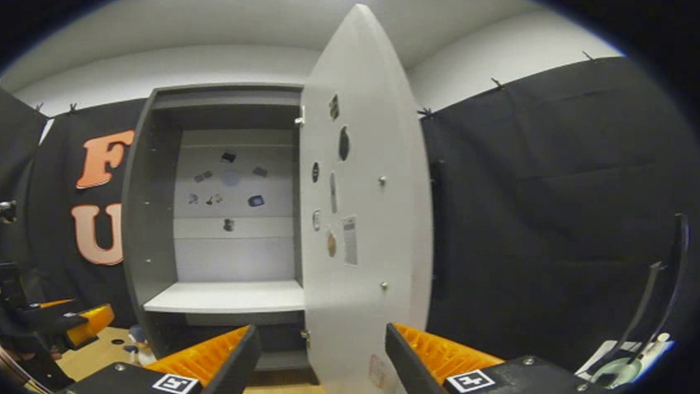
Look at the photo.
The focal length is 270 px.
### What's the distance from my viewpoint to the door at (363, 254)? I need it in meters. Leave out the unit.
0.229

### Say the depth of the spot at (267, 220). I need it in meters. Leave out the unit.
0.854

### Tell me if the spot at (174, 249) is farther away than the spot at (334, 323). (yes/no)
Yes

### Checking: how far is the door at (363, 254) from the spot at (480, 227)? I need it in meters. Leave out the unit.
1.067

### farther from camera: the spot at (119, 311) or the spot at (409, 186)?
spot at (119, 311)

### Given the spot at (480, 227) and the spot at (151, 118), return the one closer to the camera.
spot at (151, 118)

